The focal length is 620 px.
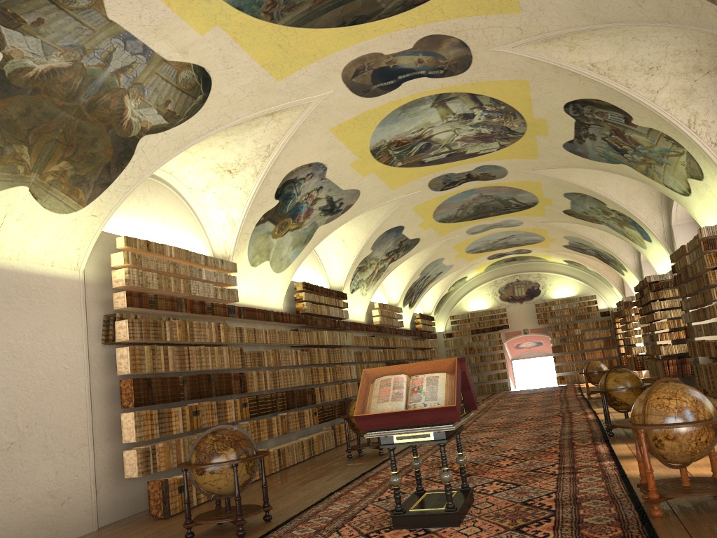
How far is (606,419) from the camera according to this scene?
13.1 meters

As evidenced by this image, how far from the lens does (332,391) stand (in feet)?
62.3

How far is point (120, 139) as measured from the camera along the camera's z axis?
9937 millimetres

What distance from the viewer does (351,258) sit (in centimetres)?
2164

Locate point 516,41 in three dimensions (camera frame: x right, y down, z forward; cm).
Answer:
(273, -414, 1072)

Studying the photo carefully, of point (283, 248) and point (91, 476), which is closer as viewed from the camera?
point (91, 476)

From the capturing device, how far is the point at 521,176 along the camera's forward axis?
62.7ft

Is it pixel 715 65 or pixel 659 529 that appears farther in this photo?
pixel 715 65

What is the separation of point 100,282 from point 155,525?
4220mm

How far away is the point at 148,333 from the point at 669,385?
27.0 ft

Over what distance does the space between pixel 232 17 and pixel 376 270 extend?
51.8 feet

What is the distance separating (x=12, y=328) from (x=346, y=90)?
721 centimetres

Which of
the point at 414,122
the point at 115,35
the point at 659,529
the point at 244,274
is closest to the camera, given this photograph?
the point at 659,529

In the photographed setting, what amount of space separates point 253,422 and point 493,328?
25.0m

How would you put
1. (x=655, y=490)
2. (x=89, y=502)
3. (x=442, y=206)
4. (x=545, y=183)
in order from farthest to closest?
1. (x=442, y=206)
2. (x=545, y=183)
3. (x=89, y=502)
4. (x=655, y=490)

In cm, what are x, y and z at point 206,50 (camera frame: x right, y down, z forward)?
(-232, -353, 950)

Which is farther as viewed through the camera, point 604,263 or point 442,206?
point 604,263

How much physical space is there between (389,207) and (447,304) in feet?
64.6

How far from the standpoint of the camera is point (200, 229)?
1445cm

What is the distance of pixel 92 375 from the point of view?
10.4m

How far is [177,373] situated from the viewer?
1268cm

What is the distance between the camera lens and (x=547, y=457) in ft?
37.1

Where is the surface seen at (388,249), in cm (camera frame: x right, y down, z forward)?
(116, -120, 2355)
